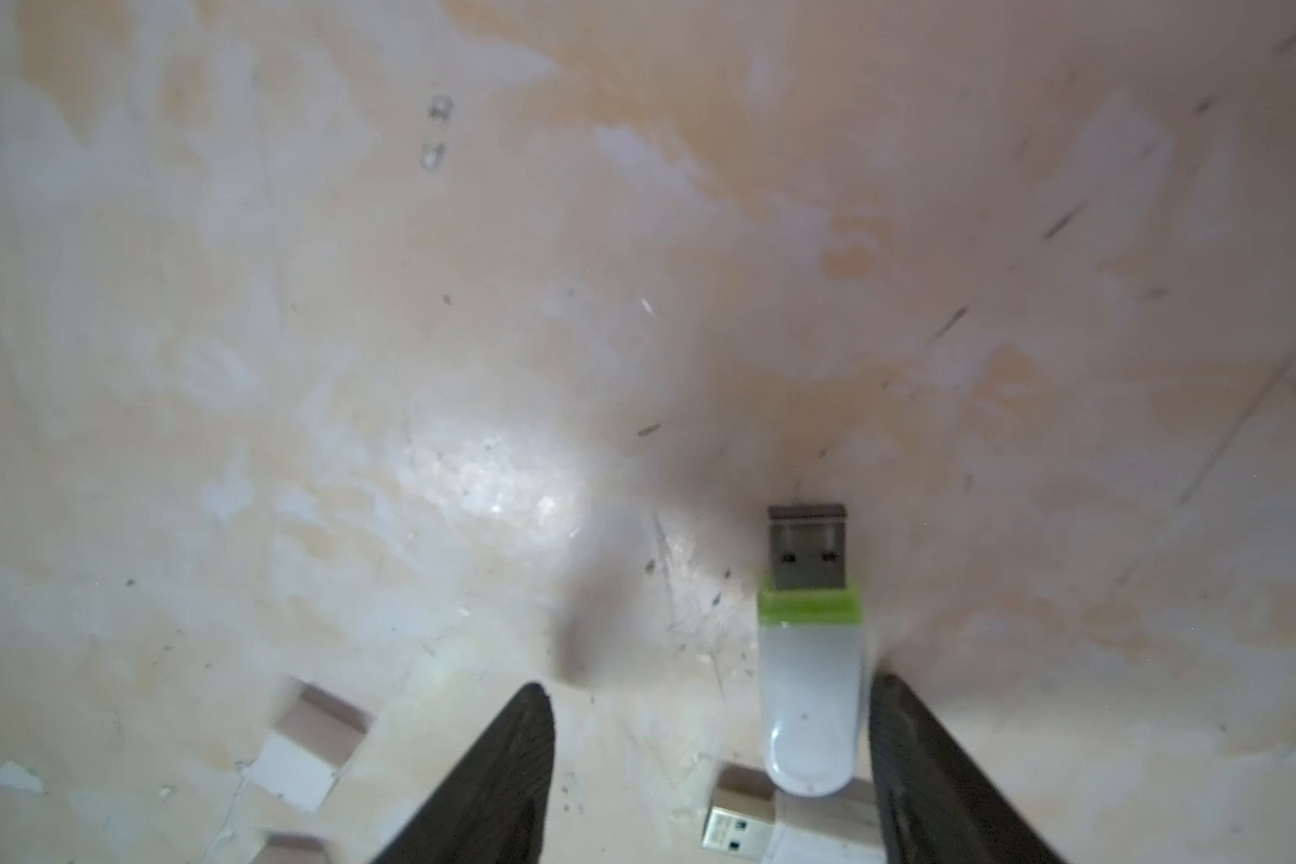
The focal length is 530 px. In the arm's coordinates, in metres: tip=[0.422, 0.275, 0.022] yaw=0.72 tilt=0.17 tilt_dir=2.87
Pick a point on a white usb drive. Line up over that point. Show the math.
White usb drive: at (811, 688)
Going straight down, the gripper lands at: (713, 688)
Gap right in the image ≈ 0.016 m
Gap up in the image ≈ 0.008 m
Image right, in the arm's axes = (cos(yaw), sin(yaw)) = (cos(0.72), sin(0.72)) = (0.752, 0.659)
Image up, in the arm's axes = (-sin(yaw), cos(yaw)) = (-0.659, 0.752)
Move = gap right · image right + gap up · image up = 0.016 · (0.752, 0.659) + 0.008 · (-0.659, 0.752) = (0.007, 0.017) m
Goal = tip + move = (0.422, 0.275) + (0.007, 0.017) = (0.429, 0.292) m
Length of the move = √(0.007² + 0.017²) = 0.018 m
Lined up before the move (within 0.02 m)? 0.018 < 0.02, so yes
